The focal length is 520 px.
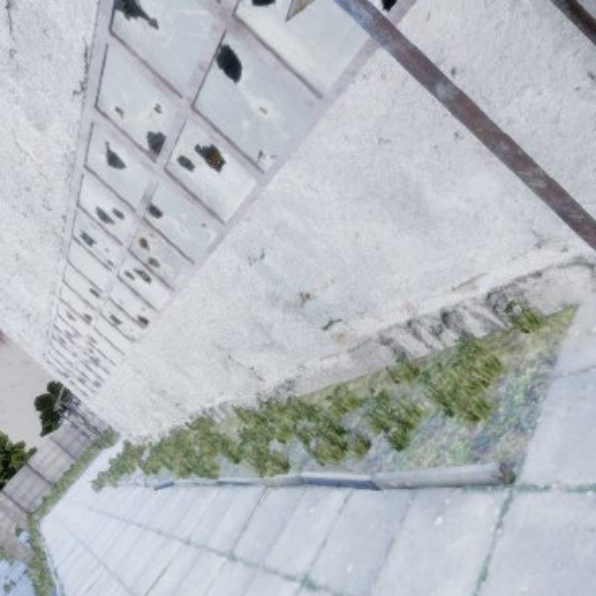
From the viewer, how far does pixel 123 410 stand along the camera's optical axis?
17.8 meters

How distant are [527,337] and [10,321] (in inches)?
718

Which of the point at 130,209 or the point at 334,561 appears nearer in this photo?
the point at 334,561

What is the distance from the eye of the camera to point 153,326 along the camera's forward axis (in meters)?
10.7

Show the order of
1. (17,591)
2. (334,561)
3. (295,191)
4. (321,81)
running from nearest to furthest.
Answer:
(334,561), (295,191), (321,81), (17,591)

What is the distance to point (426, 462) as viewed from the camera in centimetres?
471

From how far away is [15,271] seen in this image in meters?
13.3

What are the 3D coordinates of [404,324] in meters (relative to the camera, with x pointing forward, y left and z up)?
(6.10, -1.19, -0.29)

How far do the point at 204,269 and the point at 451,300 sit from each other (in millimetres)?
3760

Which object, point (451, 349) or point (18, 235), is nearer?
point (451, 349)

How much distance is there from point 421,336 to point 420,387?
613mm

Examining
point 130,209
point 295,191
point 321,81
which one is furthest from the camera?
point 321,81

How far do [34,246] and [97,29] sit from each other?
23.4 feet

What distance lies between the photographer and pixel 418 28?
3.63 metres

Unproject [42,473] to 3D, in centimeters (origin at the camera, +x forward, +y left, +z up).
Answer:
(4746, 2396, -1636)

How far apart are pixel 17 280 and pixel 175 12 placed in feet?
27.3

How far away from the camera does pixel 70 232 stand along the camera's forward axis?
376 inches

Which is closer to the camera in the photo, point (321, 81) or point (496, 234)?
point (496, 234)

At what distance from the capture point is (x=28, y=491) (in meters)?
46.5

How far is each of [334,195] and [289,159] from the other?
22.9 inches

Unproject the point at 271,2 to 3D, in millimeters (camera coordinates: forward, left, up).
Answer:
(16180, 900, 9506)

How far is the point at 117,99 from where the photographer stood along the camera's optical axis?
467 inches

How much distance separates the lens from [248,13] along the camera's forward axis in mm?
15161
